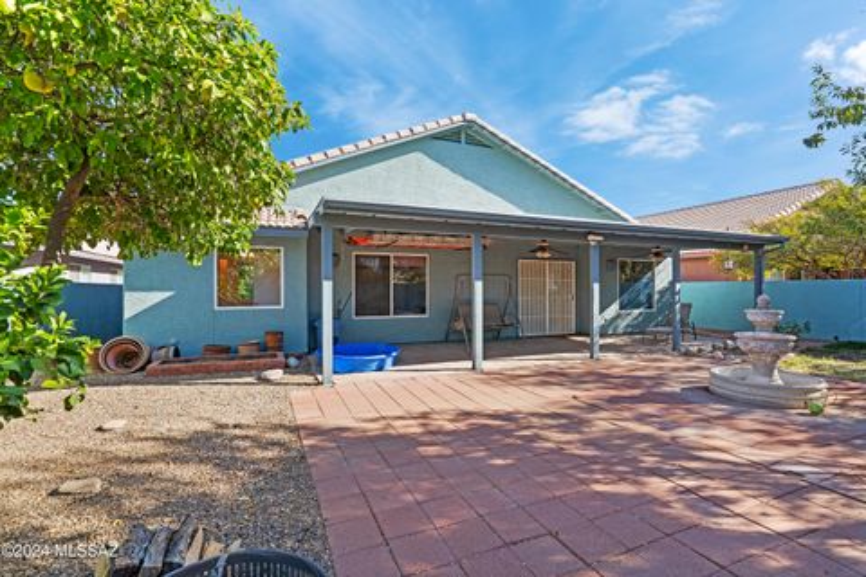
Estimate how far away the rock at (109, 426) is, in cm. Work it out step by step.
Edge pixels: (95, 427), (127, 423)
Actual span ≈ 30.7 cm
Span in pixels = √((127 − 95)² + (427 − 423)²) = 32 px
Focal length ≈ 410 px
Distance = focal length × actual span ÷ span in pixels = 410 × 30.7 ÷ 32 = 393.3 cm
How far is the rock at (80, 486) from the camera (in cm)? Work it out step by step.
Edge pixels: (54, 490), (102, 486)
Actual span ≈ 33.0 cm
Span in pixels = √((102 − 54)² + (490 − 486)²) = 48 px
Distance = focal length × actual span ÷ span in pixels = 410 × 33.0 ÷ 48 = 281.9 cm
